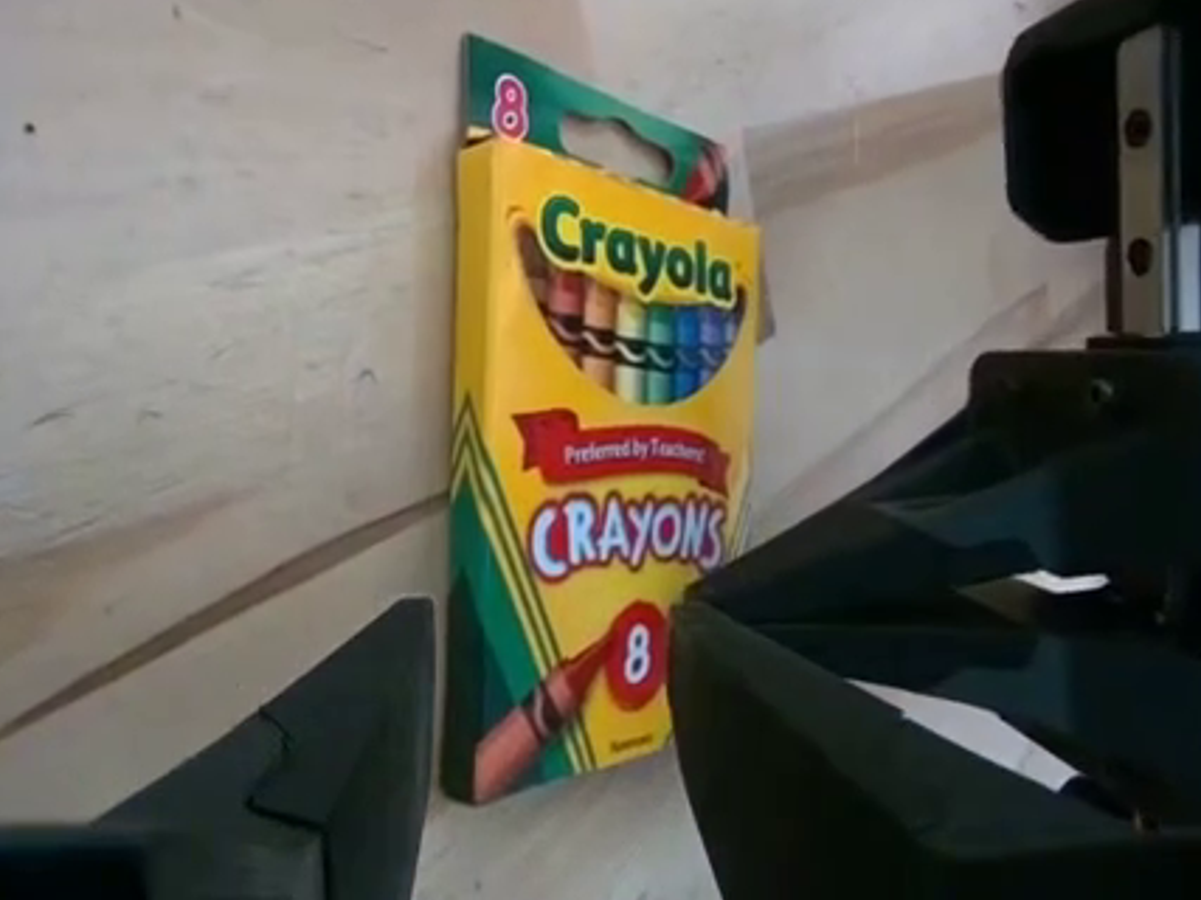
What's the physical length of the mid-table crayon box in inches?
4.5
